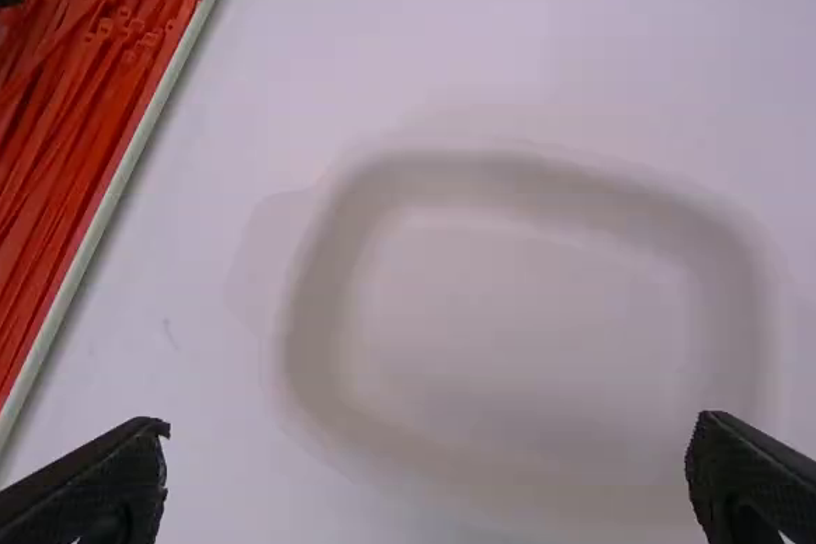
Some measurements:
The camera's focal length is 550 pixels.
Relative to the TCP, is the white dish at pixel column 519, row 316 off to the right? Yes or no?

yes

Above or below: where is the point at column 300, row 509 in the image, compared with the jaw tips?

below

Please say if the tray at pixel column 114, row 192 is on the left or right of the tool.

left

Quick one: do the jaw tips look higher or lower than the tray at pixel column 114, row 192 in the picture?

lower

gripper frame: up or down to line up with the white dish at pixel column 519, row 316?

down

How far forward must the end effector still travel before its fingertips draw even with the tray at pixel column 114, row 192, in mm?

201 millimeters

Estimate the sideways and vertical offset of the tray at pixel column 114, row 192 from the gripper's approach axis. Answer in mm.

left by 167 millimeters and down by 28 millimeters

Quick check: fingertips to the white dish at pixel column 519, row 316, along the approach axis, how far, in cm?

13.9 centimeters

